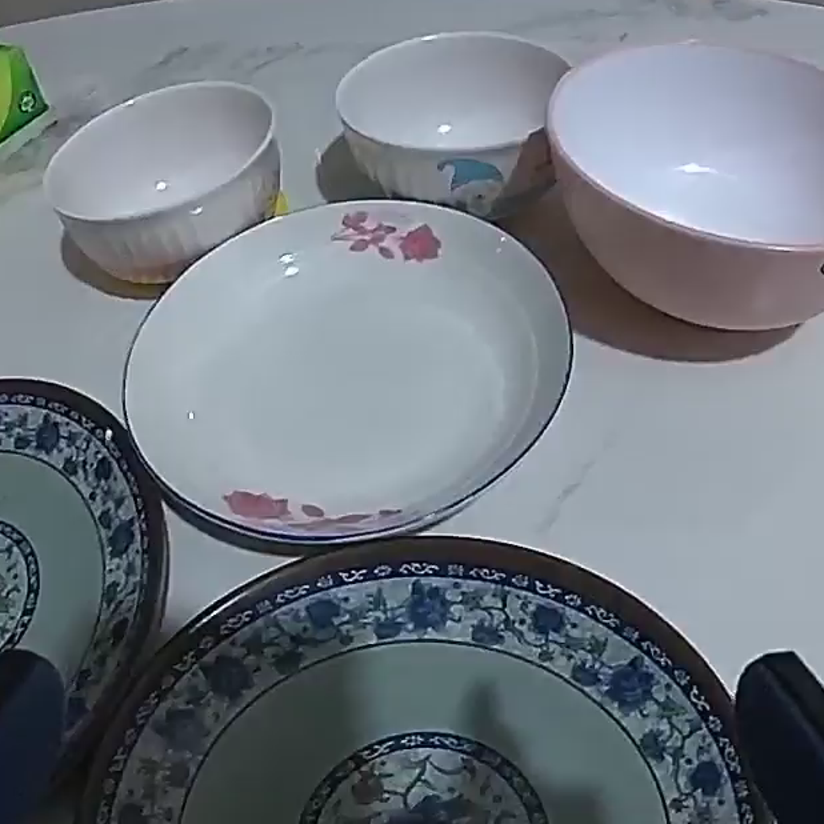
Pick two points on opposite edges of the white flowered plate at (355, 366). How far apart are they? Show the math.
Real size ≈ 17.5 cm
Opposite edges: (124, 403), (570, 340)
Size in pixels = √((570 - 124)² + (403 - 340)²) = 450 px
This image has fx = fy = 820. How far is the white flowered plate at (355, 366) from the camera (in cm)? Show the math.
Distance = focal length × real size / size in pixels = 820 × 17.5 / 450 = 31.9 cm
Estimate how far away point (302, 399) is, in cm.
33.2
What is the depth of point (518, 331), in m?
0.336
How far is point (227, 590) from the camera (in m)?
0.280
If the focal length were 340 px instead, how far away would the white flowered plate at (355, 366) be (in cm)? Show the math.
Distance = focal length × real size / size in pixels = 340 × 17.5 / 450 = 13.2 cm
